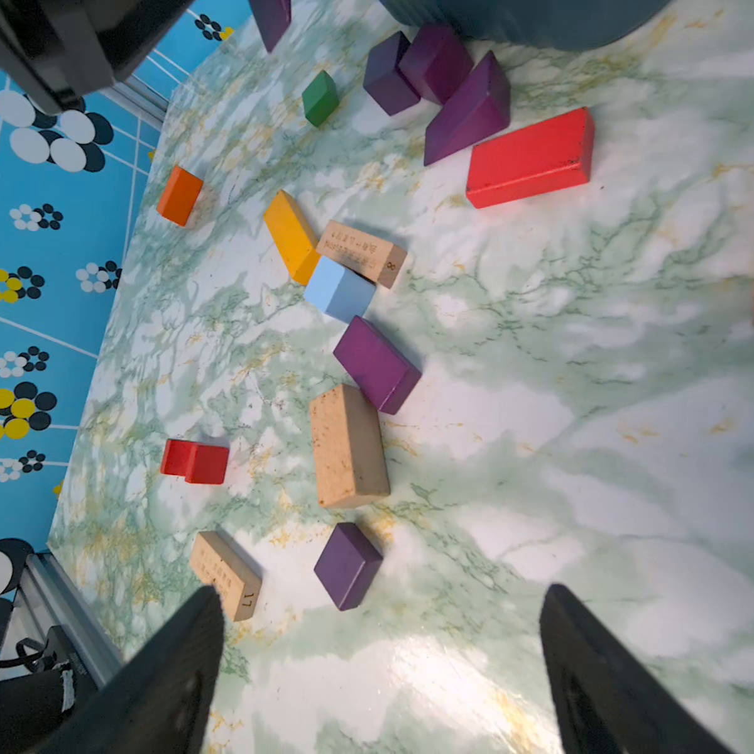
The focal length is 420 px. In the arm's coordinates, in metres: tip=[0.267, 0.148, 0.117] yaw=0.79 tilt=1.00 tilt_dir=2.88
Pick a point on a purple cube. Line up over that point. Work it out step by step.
Purple cube: pixel (348, 563)
Spot straight below the gripper: (535, 578)
Gap right in the picture ≈ -0.091 m
Gap up in the picture ≈ 0.003 m
Picture right, in the arm's axes = (cos(yaw), sin(yaw)) = (cos(0.79), sin(0.79)) = (0.704, 0.710)
Picture up, in the arm's axes = (-sin(yaw), cos(yaw)) = (-0.710, 0.704)
Move = gap right * picture right + gap up * picture up = -0.091 * (0.704, 0.710) + 0.003 * (-0.710, 0.704) = (-0.066, -0.062) m
Goal = tip + move = (0.267, 0.148) + (-0.066, -0.062) = (0.201, 0.086) m
Distance to move = sqrt((-0.066)^2 + (-0.062)^2) = 0.091 m
Lined up already (within 0.02 m)? 0.091 >= 0.02, so no
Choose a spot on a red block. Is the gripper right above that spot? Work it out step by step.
Red block: pixel (536, 161)
Spot straight below the gripper: (535, 578)
Gap right in the picture ≈ 0.031 m
Gap up in the picture ≈ 0.175 m
Picture right, in the arm's axes = (cos(yaw), sin(yaw)) = (cos(0.79), sin(0.79)) = (0.704, 0.710)
Picture up, in the arm's axes = (-sin(yaw), cos(yaw)) = (-0.710, 0.704)
Move = gap right * picture right + gap up * picture up = 0.031 * (0.704, 0.710) + 0.175 * (-0.710, 0.704) = (-0.102, 0.145) m
Goal = tip + move = (0.267, 0.148) + (-0.102, 0.145) = (0.165, 0.293) m
Distance to move = sqrt((-0.102)^2 + 0.145^2) = 0.177 m
Lined up (within 0.02 m)? 0.177 >= 0.02, so no
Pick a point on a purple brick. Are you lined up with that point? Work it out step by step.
Purple brick: pixel (373, 362)
Spot straight below the gripper: (535, 578)
Gap right in the picture ≈ -0.073 m
Gap up in the picture ≈ 0.104 m
Picture right, in the arm's axes = (cos(yaw), sin(yaw)) = (cos(0.79), sin(0.79)) = (0.704, 0.710)
Picture up, in the arm's axes = (-sin(yaw), cos(yaw)) = (-0.710, 0.704)
Move = gap right * picture right + gap up * picture up = -0.073 * (0.704, 0.710) + 0.104 * (-0.710, 0.704) = (-0.125, 0.021) m
Goal = tip + move = (0.267, 0.148) + (-0.125, 0.021) = (0.142, 0.169) m
Distance to move = sqrt((-0.125)^2 + 0.021^2) = 0.127 m
Lined up (within 0.02 m)? 0.127 >= 0.02, so no
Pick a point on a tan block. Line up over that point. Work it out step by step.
Tan block: pixel (348, 448)
Spot straight below the gripper: (535, 578)
Gap right in the picture ≈ -0.079 m
Gap up in the picture ≈ 0.056 m
Picture right, in the arm's axes = (cos(yaw), sin(yaw)) = (cos(0.79), sin(0.79)) = (0.704, 0.710)
Picture up, in the arm's axes = (-sin(yaw), cos(yaw)) = (-0.710, 0.704)
Move = gap right * picture right + gap up * picture up = -0.079 * (0.704, 0.710) + 0.056 * (-0.710, 0.704) = (-0.095, -0.017) m
Goal = tip + move = (0.267, 0.148) + (-0.095, -0.017) = (0.172, 0.131) m
Distance to move = sqrt((-0.095)^2 + (-0.017)^2) = 0.097 m
Lined up already (within 0.02 m)? 0.097 >= 0.02, so no
